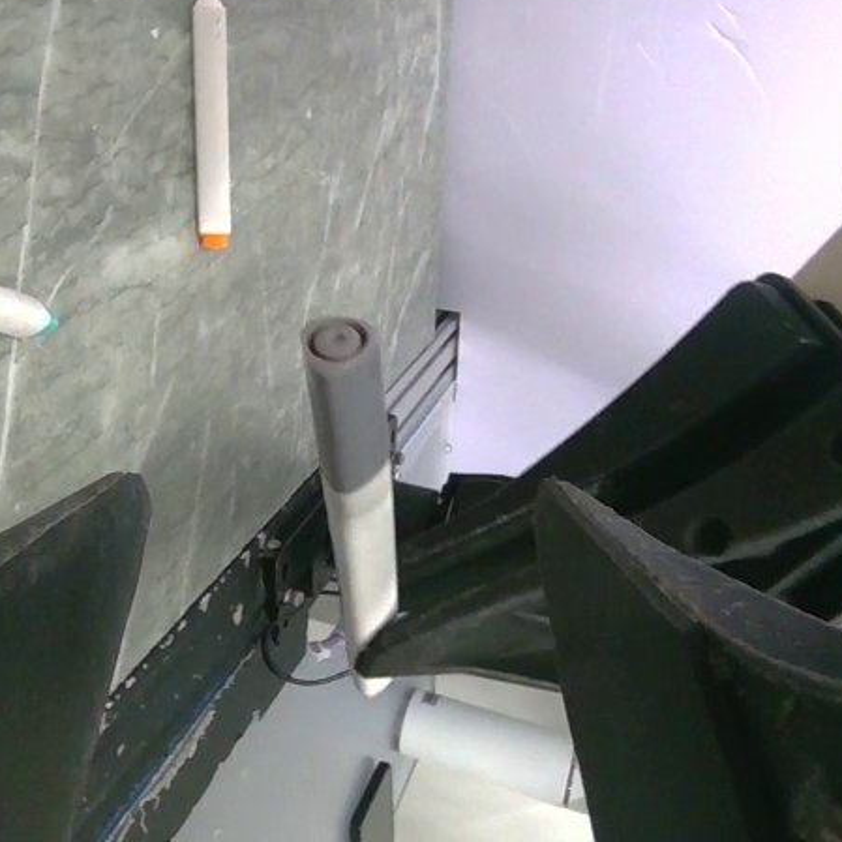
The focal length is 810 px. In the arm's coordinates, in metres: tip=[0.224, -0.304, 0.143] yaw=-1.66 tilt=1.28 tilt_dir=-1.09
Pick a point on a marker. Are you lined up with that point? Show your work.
Marker: pixel (210, 34)
Where the gripper would land if lowered vertically: (338, 492)
Offset right in the image ~ 0.170 m (measured in the arm's xy plane; from this camera angle, the point appears left of the landing spot)
Offset up in the image ~ 0.094 m
Image right, in the arm's axes = (cos(yaw), sin(yaw)) = (cos(-1.66), sin(-1.66)) = (-0.089, -0.996)
Image up, in the arm's axes = (-sin(yaw), cos(yaw)) = (0.996, -0.089)
Move = offset right * image right + offset up * image up = 0.170 * (-0.089, -0.996) + 0.094 * (0.996, -0.089) = (0.078, -0.178) m
Target = tip + move = (0.224, -0.304) + (0.078, -0.178) = (0.302, -0.482) m
Length of the move = sqrt(0.078**2 + (-0.178)**2) = 0.194 m
Lined up (within 0.02 m)? 0.194 >= 0.02, so no
